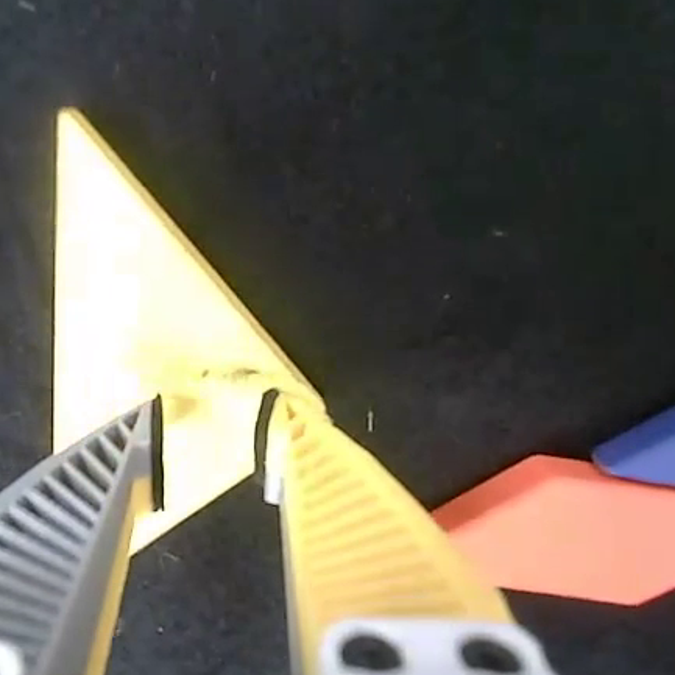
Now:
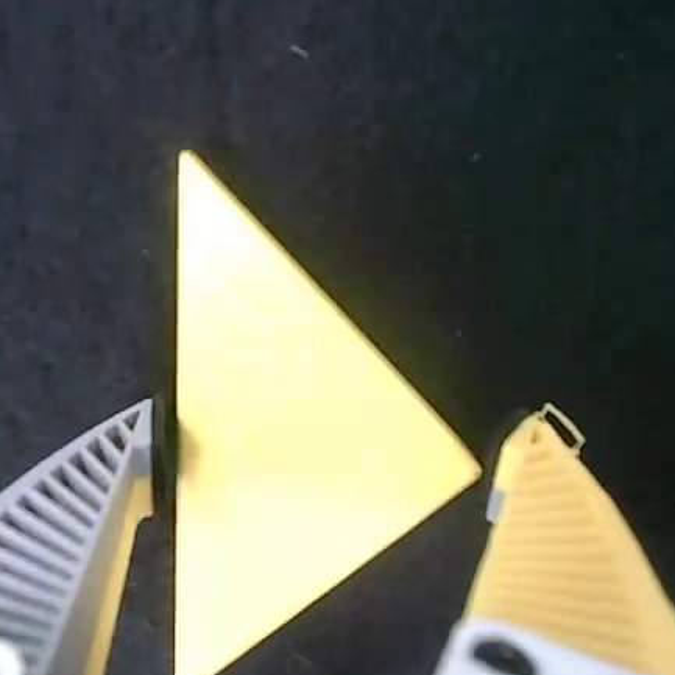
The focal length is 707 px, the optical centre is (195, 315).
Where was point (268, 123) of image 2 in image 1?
[27, 70]
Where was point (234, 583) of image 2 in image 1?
hidden
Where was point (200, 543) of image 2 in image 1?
hidden
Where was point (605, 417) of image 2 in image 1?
[397, 294]
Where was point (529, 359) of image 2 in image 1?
[317, 253]
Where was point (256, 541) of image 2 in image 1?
hidden
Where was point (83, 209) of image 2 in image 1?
out of view
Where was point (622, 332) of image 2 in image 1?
[396, 213]
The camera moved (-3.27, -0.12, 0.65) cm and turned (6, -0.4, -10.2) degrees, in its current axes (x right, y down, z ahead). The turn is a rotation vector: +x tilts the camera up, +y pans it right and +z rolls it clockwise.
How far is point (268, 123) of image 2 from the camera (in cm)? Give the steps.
Match in image 1: (27, 70)
Lens distortion: small
With the camera's turn undone = (27, 70) rotated by (-6, 0.4, 10.2) degrees = (75, 126)
Parallax in x = 75 − 268 = -193 px
Pixels from centre = 75 − 195 = -120 px
Depth = (focal length × move right − pixels from centre × move ahead) / parallax = (707 × (-3.27) − (-120) × 0.65) / (-193) = (-2311.89 − (-78)) / (-193) = -2233.89 / (-193) = 11.6 cm
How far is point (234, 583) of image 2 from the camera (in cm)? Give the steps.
Match in image 1: hidden, so can't triangulate
Depth ≈ 11.9 cm
